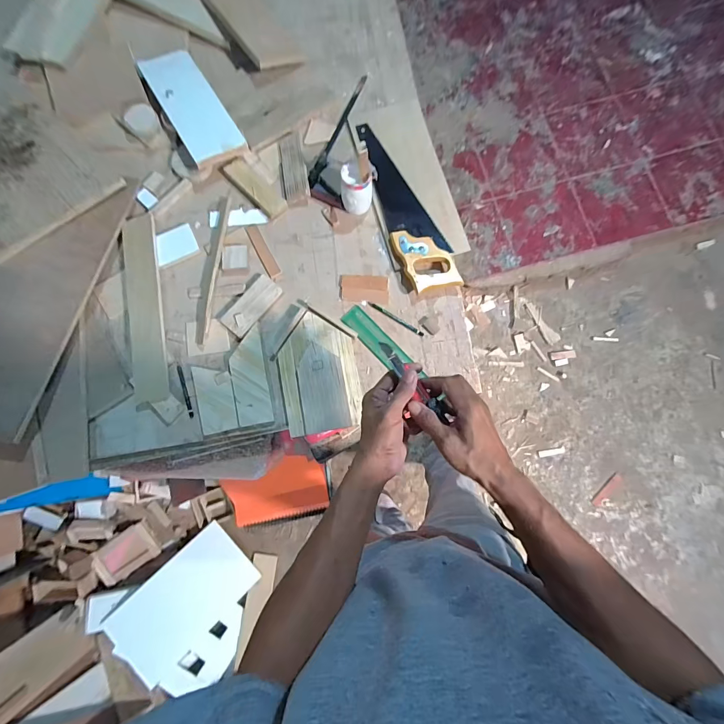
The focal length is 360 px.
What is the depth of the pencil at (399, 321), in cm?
70.7
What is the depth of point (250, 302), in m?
0.693
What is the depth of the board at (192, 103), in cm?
74.5
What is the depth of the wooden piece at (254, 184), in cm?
74.1
